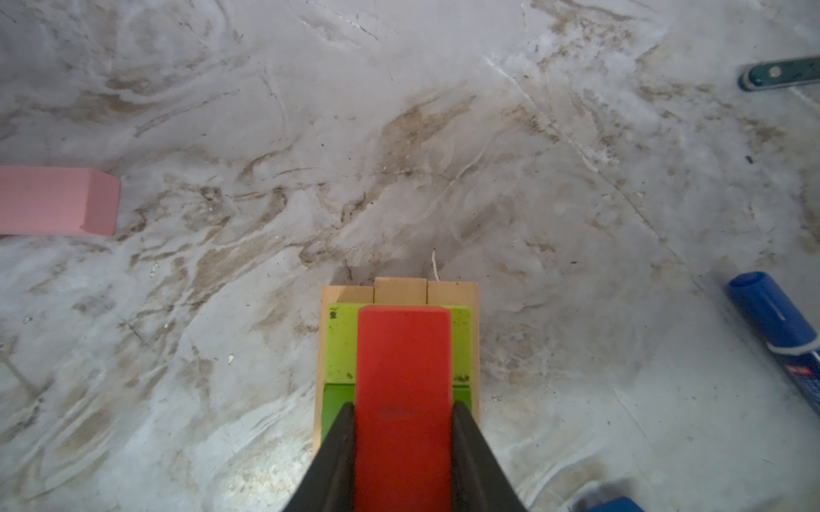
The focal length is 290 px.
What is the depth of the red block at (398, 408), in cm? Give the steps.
True size ≈ 2.8 cm
Opposite edges: (355, 408), (451, 409)
Size in pixels = √((451 − 355)² + (409 − 408)²) = 96 px
Depth = focal length × true size / size in pixels = 290 × 2.8 / 96 = 8.5 cm
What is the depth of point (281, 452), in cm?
13.9
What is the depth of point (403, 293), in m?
0.135
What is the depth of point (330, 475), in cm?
6.5
